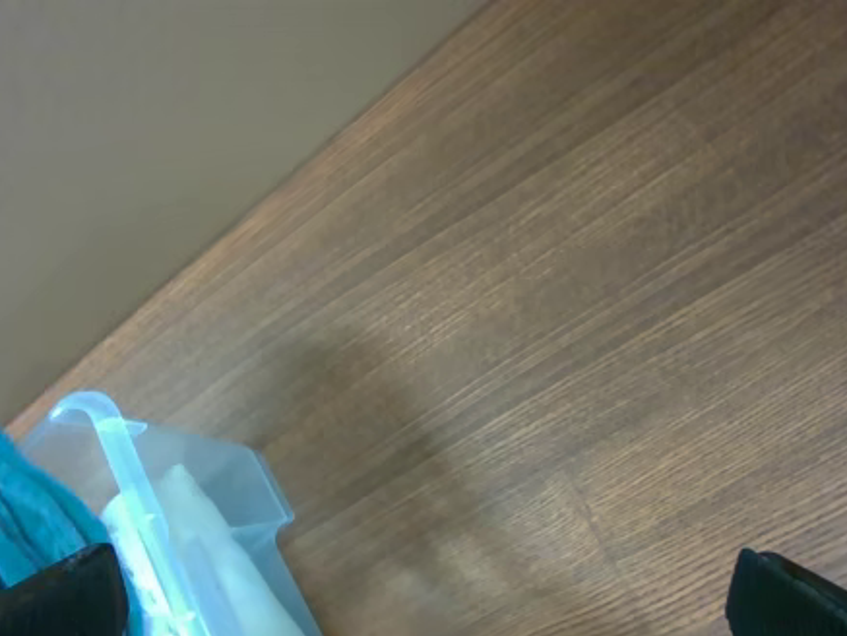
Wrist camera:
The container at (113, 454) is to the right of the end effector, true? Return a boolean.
False
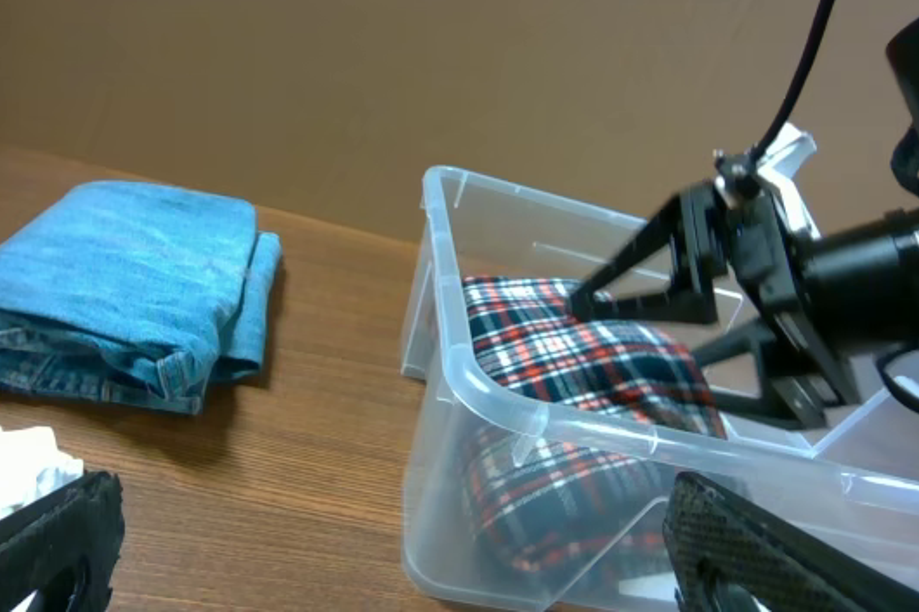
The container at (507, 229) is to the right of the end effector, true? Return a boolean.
True
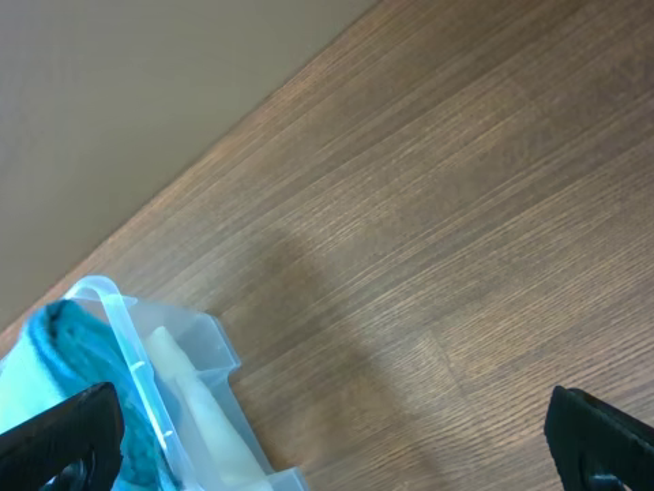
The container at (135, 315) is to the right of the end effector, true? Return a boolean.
False
